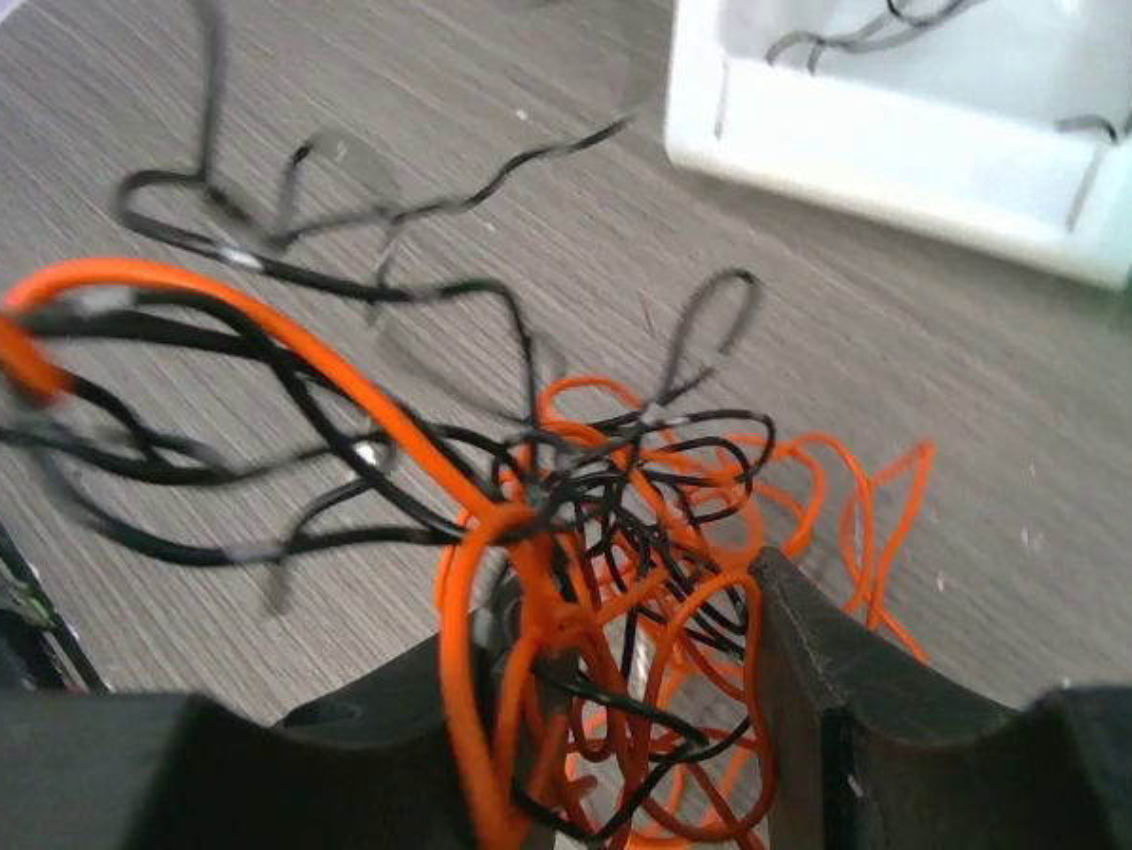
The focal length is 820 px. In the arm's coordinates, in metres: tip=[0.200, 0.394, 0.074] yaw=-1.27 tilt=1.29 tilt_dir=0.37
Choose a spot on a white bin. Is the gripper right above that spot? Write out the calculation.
White bin: pixel (918, 137)
Going straight down, the gripper lands at: (719, 633)
Error right in the picture: about 0.058 m
Error up in the picture: about 0.102 m
Picture right, in the arm's axes = (cos(yaw), sin(yaw)) = (cos(-1.27), sin(-1.27)) = (0.296, -0.955)
Picture up, in the arm's axes = (-sin(yaw), cos(yaw)) = (0.955, 0.296)
Move = error right * picture right + error up * picture up = 0.058 * (0.296, -0.955) + 0.102 * (0.955, 0.296) = (0.115, -0.025) m
Goal = tip + move = (0.200, 0.394) + (0.115, -0.025) = (0.315, 0.369) m
Length of the move = sqrt(0.115^2 + (-0.025)^2) = 0.118 m
Lined up (within 0.02 m)? 0.118 >= 0.02, so no
